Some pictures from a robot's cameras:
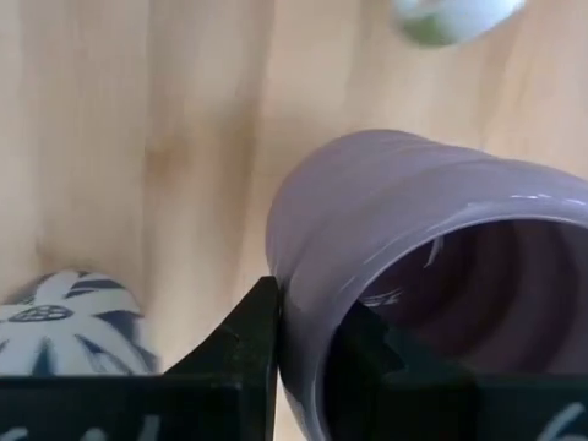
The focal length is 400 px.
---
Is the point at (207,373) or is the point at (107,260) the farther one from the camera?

point at (107,260)

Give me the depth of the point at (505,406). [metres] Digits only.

0.038

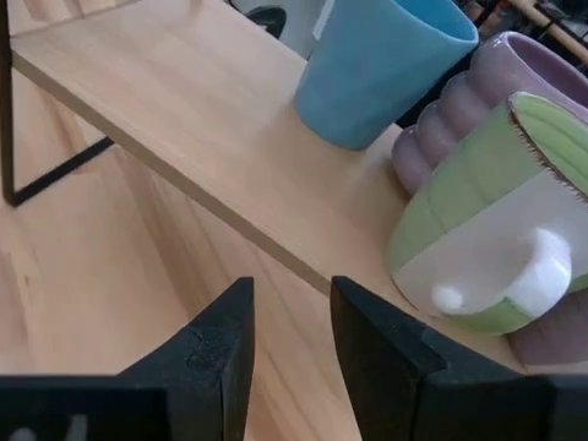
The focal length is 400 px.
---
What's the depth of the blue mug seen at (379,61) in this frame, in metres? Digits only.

0.244

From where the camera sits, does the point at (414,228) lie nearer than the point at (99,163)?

Yes.

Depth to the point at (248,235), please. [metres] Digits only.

0.218

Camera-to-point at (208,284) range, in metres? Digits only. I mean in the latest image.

0.346

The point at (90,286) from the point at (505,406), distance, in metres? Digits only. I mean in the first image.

0.160

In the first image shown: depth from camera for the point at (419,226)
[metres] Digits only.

0.075

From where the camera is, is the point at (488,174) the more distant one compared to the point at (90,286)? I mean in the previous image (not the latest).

No.

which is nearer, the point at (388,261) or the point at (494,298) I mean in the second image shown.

point at (494,298)

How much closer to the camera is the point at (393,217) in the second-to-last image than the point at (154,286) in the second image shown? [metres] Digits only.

0.243

